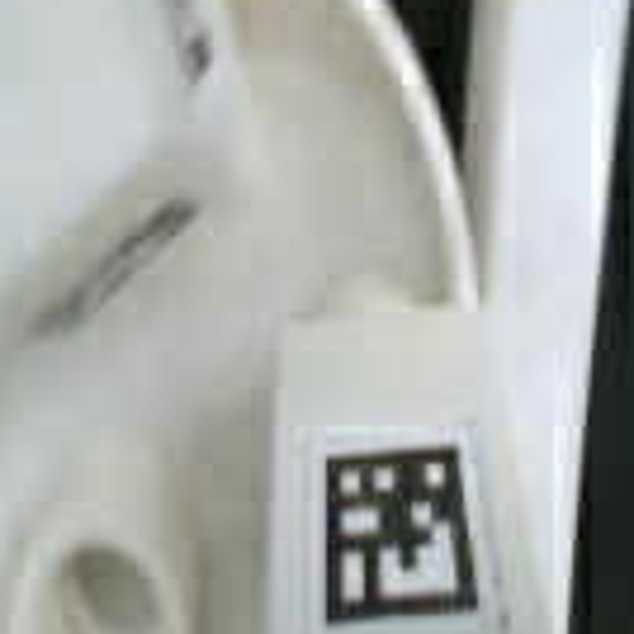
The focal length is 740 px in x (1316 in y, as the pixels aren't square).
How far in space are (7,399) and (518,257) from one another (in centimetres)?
10.8

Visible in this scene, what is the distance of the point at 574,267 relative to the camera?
13.4 centimetres

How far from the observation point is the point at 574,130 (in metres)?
0.131

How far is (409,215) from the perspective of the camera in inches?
6.16

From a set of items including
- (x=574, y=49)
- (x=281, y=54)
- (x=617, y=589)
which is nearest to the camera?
(x=574, y=49)

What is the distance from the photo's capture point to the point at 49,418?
0.166m

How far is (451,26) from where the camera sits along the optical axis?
0.156m

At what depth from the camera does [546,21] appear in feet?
0.421

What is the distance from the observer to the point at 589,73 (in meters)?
0.129

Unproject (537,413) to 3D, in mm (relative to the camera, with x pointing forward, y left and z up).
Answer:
(139, -42, -10)

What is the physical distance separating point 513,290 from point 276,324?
0.177ft

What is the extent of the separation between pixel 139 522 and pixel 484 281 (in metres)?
0.079

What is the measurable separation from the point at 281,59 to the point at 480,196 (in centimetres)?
4.3

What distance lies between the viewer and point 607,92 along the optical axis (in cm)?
13.0

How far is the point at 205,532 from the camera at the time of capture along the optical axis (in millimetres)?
172

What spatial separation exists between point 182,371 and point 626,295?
100mm

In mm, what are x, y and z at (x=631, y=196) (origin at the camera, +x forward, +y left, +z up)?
(162, -70, 15)

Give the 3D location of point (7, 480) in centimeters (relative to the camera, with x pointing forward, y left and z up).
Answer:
(16.8, 6.7, -2.0)

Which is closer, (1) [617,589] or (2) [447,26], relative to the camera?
(2) [447,26]

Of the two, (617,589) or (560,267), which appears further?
(617,589)

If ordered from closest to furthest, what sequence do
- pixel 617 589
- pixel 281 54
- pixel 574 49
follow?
pixel 574 49 < pixel 281 54 < pixel 617 589

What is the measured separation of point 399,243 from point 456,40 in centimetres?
2.6

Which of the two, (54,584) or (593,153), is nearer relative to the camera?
(593,153)
